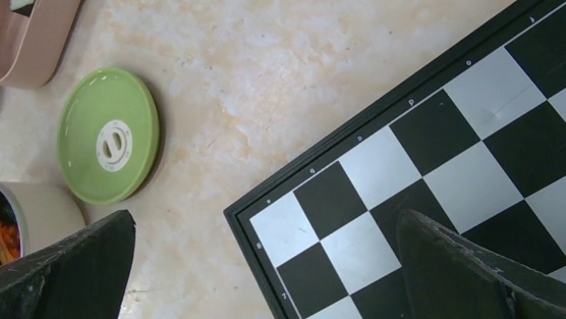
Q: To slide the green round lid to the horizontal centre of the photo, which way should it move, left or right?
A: Right
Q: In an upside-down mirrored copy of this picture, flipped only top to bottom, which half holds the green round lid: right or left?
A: Left
